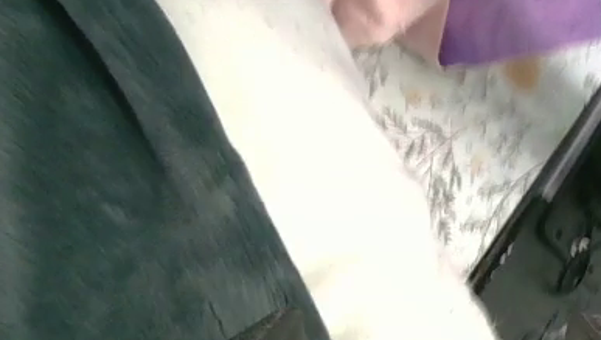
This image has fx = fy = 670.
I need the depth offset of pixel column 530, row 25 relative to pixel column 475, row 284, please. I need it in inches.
2.9
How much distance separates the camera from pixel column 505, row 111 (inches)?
19.8
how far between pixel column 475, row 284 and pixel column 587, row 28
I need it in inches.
10.2
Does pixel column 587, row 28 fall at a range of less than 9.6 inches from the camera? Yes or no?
No.
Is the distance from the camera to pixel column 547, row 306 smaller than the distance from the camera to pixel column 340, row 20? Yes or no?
No.
